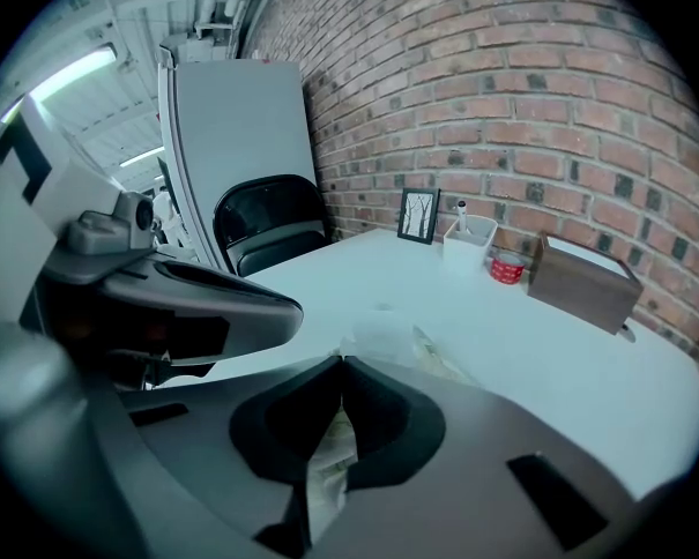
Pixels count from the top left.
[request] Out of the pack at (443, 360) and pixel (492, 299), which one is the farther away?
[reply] Pixel (492, 299)
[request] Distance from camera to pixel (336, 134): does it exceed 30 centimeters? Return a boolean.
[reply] True
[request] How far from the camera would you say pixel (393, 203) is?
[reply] 53.7 centimeters
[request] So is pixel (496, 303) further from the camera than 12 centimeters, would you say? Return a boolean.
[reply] True
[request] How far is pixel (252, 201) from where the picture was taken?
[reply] 53.3 centimeters
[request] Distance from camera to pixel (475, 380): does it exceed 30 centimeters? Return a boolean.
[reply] False
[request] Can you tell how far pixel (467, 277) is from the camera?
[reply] 30.9 centimeters
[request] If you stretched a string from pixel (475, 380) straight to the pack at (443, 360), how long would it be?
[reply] 4.3 centimeters
